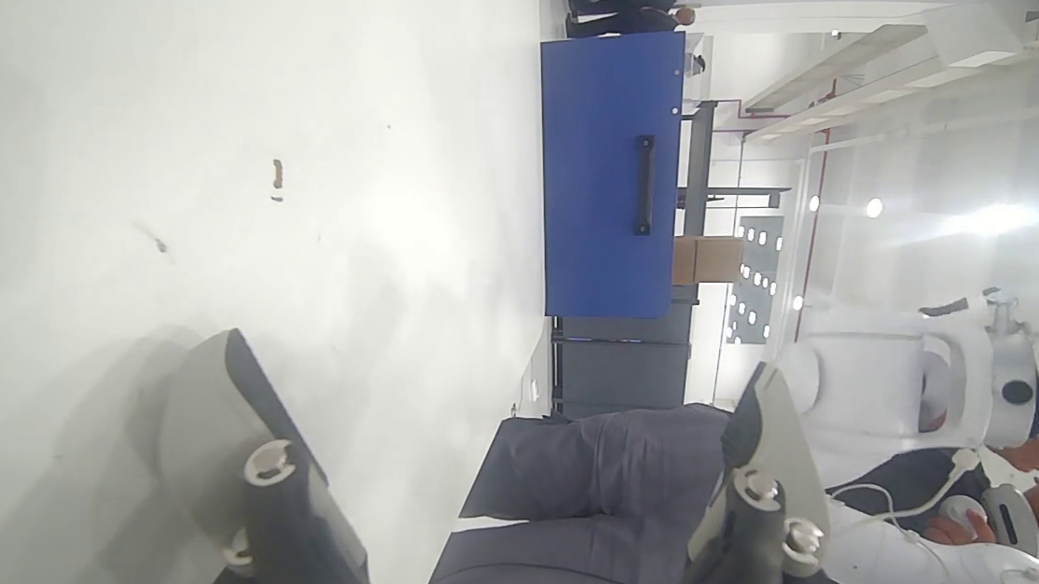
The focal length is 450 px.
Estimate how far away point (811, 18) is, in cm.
462.5
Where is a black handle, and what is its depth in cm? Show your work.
Pixel: (642, 227)
Edge pixels: (643, 235), (646, 135)
Span in the image = √((646 - 643)² + (235 - 135)²) = 100 px
Actual span ≈ 13.7 cm
Depth = focal length × actual span / span in the image = 450 × 13.7 / 100 = 61.6 cm
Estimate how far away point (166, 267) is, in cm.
9.3
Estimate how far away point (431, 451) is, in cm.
24.6
